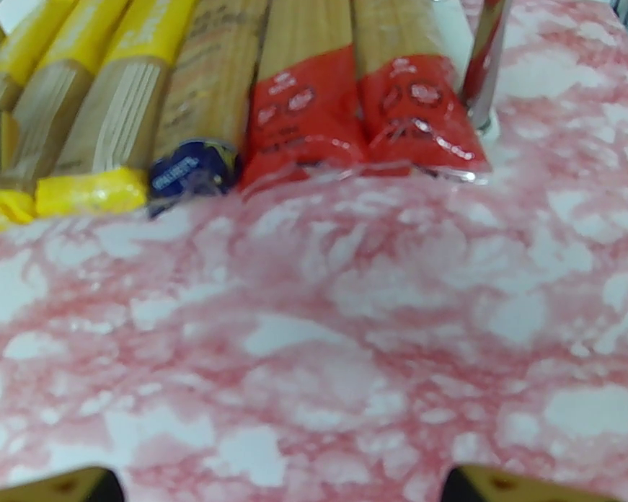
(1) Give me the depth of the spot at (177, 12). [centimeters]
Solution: In this image, the depth of the spot at (177, 12) is roughly 35.0 cm.
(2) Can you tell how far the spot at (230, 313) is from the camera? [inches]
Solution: Measured from the camera, the spot at (230, 313) is 13.3 in away.
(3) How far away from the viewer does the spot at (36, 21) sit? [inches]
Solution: In this image, the depth of the spot at (36, 21) is roughly 14.6 in.
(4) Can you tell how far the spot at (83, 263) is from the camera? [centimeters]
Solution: Measured from the camera, the spot at (83, 263) is 36.7 cm away.
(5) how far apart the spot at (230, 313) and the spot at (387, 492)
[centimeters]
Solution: The straight-line distance between the spot at (230, 313) and the spot at (387, 492) is 16.5 cm.
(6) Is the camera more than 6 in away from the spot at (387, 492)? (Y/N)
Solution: Y
